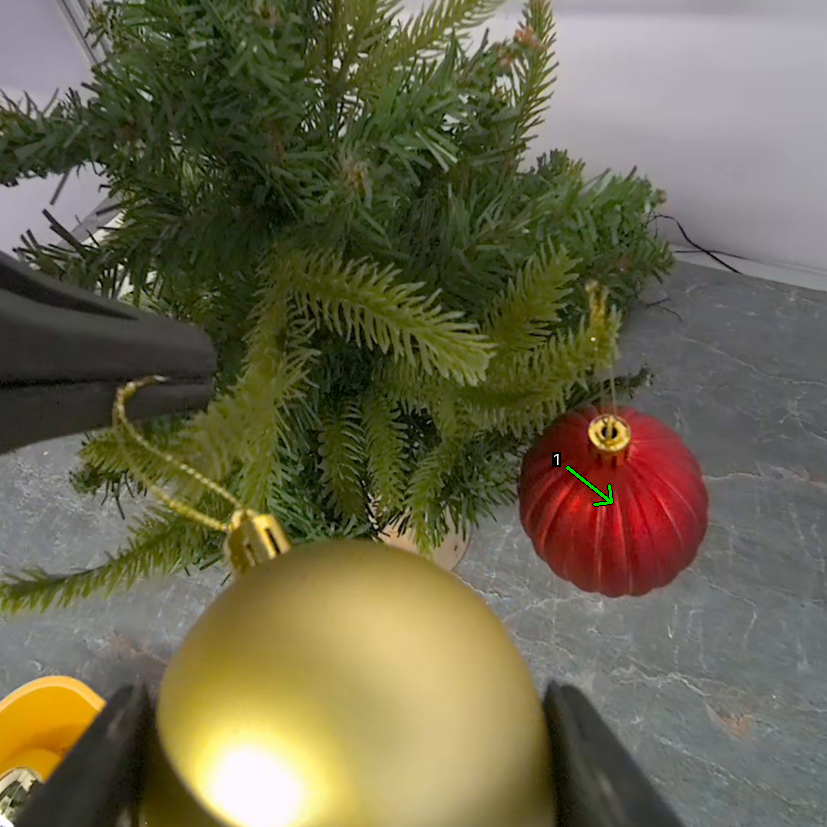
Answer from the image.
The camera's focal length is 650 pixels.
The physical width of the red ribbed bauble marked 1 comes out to 5.3 cm.
